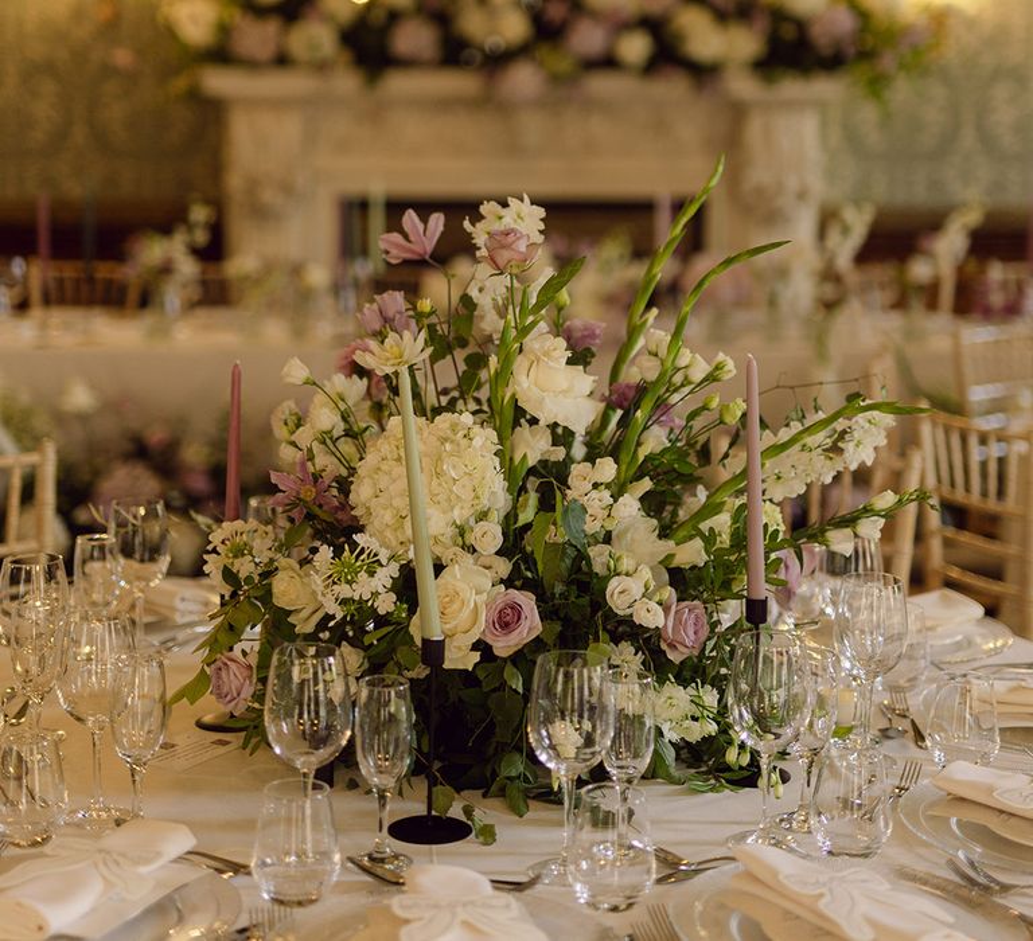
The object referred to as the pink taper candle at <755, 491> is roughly 0.23 m long.
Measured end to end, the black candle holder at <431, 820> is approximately 0.19 m.
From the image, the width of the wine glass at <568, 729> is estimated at 0.07 m.
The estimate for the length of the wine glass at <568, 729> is 0.20 m.
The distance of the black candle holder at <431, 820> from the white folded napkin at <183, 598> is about 0.80 m.
